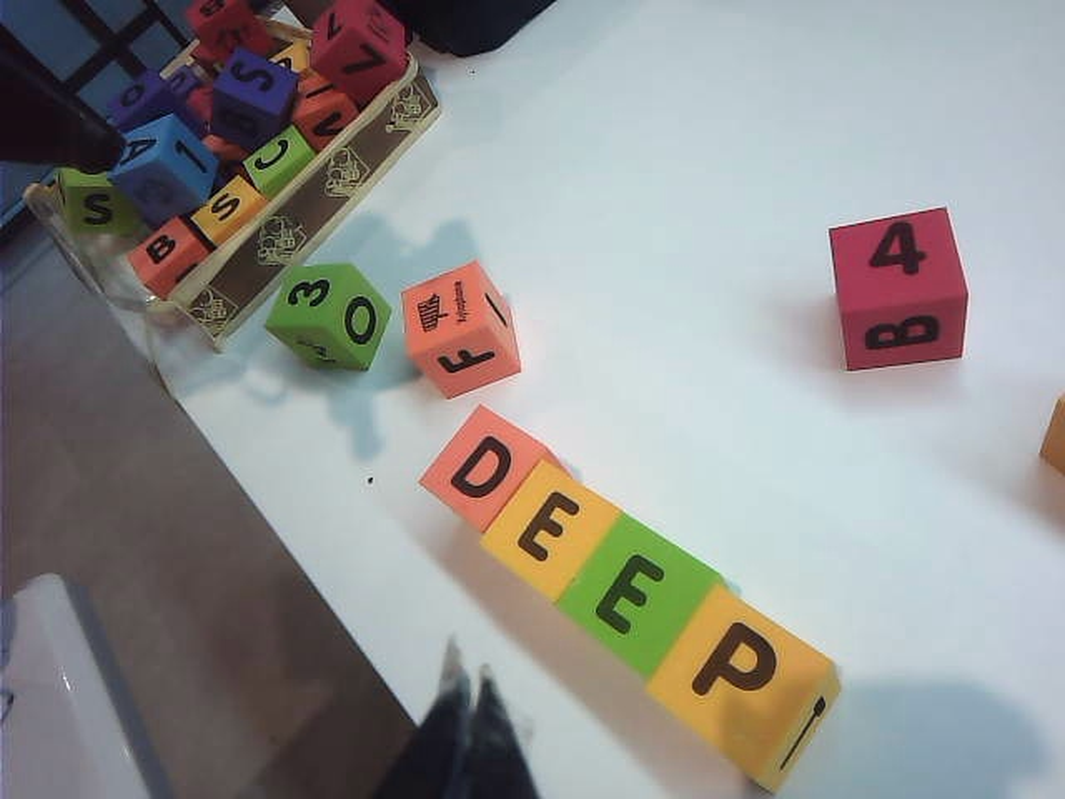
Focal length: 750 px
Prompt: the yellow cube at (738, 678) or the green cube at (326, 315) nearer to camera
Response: The yellow cube.

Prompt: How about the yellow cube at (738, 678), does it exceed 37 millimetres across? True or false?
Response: True.

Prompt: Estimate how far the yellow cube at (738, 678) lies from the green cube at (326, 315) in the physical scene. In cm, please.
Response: 32 centimetres.

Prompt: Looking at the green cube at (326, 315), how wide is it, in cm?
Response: 7 centimetres.

